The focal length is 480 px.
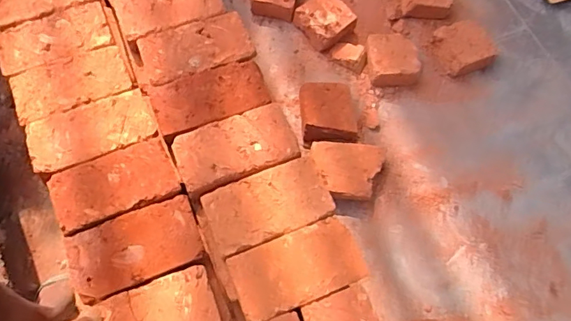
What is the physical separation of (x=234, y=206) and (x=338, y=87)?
375mm

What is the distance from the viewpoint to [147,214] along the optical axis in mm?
734

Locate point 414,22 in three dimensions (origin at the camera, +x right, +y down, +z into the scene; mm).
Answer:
(291, -313, 1112)

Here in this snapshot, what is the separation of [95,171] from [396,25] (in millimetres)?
738

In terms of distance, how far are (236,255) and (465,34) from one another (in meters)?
0.680

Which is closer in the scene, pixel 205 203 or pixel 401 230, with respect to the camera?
pixel 205 203

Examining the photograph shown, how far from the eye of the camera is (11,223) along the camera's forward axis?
4.210 feet

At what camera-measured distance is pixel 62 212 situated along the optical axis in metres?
0.717

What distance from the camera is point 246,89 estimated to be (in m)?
0.824

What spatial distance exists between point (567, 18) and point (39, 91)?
1.132 meters

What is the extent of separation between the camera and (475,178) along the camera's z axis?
3.236 ft

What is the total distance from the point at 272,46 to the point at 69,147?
0.509 m

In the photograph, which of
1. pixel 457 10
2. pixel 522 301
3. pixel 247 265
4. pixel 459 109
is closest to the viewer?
pixel 247 265

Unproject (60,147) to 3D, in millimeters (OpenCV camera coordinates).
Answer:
(-358, -21, 743)

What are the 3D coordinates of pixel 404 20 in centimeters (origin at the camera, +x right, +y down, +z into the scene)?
(26.7, -31.7, 110.7)

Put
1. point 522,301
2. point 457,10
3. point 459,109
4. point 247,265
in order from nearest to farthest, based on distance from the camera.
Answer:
point 247,265 → point 522,301 → point 459,109 → point 457,10

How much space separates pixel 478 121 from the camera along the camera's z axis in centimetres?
103.9

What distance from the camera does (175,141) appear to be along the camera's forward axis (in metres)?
0.778

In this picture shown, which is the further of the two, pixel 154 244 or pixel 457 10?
pixel 457 10

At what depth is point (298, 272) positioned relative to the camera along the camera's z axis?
0.719 m

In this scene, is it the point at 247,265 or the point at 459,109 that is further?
the point at 459,109

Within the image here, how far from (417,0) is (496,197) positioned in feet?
1.487

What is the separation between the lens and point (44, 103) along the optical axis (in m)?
0.768
